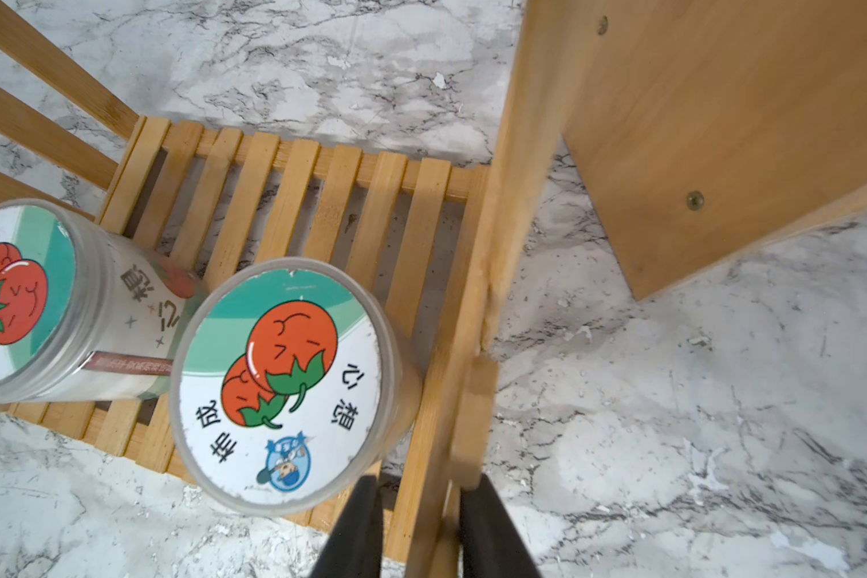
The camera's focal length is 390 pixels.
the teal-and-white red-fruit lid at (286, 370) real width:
3.0 in
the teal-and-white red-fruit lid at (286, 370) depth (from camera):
5.0 in
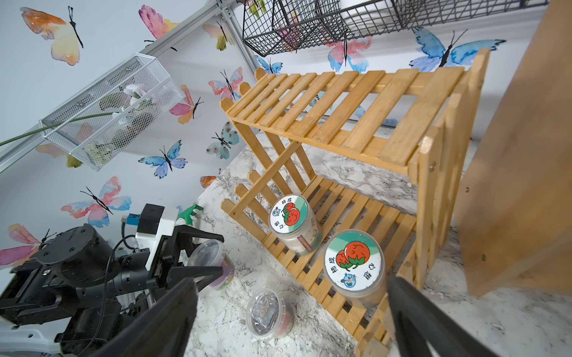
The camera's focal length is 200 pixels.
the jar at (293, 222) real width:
3.0 in
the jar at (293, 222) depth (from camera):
14.0 in
